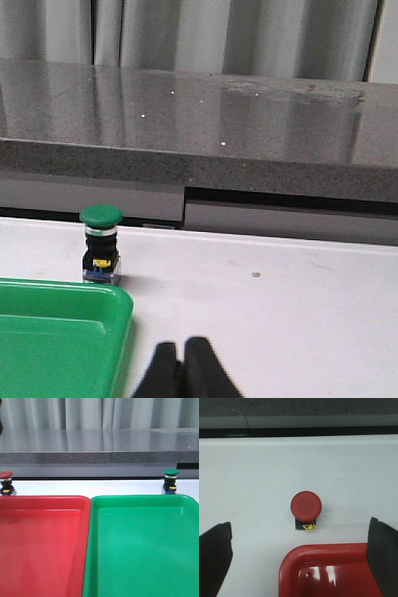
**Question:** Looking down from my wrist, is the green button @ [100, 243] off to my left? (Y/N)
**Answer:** Y

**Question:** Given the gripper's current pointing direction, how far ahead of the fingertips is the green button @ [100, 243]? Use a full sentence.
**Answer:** Along the gripper's pointing direction, the green button @ [100, 243] lies ahead of the fingertips by 32.9 centimetres.

